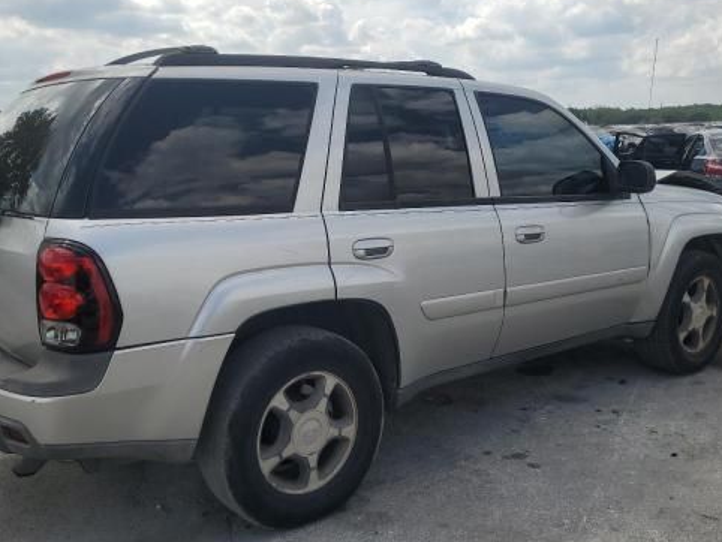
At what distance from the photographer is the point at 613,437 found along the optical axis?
3928 millimetres

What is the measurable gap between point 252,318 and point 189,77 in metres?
0.93

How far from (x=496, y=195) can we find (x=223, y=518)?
6.33 ft

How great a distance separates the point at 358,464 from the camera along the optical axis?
3.14m

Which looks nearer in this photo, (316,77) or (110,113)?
(110,113)

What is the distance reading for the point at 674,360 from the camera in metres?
4.74

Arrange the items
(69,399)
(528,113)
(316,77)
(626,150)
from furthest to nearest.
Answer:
(626,150) > (528,113) > (316,77) > (69,399)

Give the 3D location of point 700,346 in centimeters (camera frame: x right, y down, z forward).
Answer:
(216, 48, 488)

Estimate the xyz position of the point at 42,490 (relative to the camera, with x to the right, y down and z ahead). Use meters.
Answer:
(-1.44, 0.99, 3.35)

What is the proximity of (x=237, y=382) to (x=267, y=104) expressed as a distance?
108 centimetres

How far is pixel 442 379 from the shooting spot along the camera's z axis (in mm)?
3587

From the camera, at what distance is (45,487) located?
338cm

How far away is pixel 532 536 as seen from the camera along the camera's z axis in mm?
2964

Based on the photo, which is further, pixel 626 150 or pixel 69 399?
pixel 626 150

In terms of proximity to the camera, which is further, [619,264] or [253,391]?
[619,264]

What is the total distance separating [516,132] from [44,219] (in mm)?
2333

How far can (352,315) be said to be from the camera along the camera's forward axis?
318 centimetres

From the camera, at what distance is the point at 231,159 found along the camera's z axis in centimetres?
279

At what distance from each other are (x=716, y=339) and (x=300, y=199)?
3343 millimetres

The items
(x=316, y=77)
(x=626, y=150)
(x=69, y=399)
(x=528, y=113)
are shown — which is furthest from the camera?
(x=626, y=150)

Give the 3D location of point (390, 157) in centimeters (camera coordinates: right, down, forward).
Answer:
(13, -49, 326)

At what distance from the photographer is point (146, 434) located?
2.60 metres

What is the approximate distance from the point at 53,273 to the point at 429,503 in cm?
181
